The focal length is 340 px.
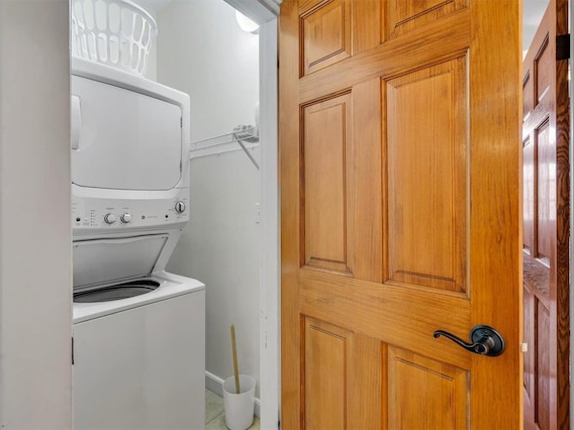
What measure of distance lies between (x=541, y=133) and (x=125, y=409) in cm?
207

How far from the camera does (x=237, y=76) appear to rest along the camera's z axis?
2.13 m

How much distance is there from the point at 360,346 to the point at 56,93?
3.34 feet

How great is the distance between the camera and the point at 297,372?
1.26 meters

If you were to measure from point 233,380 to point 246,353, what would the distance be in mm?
164

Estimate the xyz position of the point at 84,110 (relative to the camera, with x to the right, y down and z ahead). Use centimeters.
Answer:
(-92, -47, 150)

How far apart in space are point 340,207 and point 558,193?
0.56 m

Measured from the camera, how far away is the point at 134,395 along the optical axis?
59.5 inches

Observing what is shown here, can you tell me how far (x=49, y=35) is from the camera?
596mm

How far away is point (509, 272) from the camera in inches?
30.4

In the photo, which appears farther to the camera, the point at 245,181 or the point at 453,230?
the point at 245,181

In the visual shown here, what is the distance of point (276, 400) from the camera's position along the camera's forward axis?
1388 mm

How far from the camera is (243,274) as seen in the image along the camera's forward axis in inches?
84.0

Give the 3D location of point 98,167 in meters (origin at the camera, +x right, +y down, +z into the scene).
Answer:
(-0.88, -0.23, 1.55)

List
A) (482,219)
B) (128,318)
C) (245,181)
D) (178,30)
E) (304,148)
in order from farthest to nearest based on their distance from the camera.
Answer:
(178,30) > (245,181) > (128,318) > (304,148) > (482,219)

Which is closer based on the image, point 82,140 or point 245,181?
point 82,140

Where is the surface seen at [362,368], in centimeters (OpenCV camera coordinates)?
(23, 48, 105)

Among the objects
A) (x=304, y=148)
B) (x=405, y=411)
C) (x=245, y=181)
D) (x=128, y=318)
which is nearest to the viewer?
(x=405, y=411)

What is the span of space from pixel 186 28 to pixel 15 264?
240 cm

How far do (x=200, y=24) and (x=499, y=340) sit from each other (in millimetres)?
2510

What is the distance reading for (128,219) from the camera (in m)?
1.64

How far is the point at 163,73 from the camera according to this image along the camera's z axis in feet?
8.85

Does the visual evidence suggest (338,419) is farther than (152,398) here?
No
